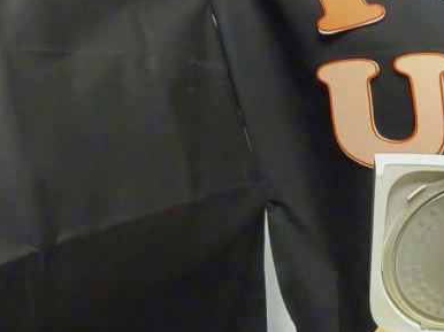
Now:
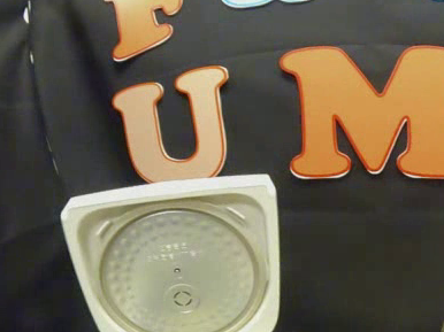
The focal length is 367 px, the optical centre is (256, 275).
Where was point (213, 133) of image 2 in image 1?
[435, 119]
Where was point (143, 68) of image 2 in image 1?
[352, 44]
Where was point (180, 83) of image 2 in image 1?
[399, 64]
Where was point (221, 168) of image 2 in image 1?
[443, 154]
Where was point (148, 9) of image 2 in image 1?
out of view
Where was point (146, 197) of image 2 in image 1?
out of view
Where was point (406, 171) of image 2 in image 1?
out of view
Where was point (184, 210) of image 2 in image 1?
out of view
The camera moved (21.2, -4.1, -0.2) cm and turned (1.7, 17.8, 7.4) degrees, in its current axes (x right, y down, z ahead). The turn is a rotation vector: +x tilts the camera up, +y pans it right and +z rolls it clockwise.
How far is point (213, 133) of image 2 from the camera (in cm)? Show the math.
In image 1: (435, 119)
Lens distortion: too large to triangulate
Depth ≈ 74.9 cm
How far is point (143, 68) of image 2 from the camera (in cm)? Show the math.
In image 1: (352, 44)
Lens distortion: too large to triangulate
Depth ≈ 74.7 cm
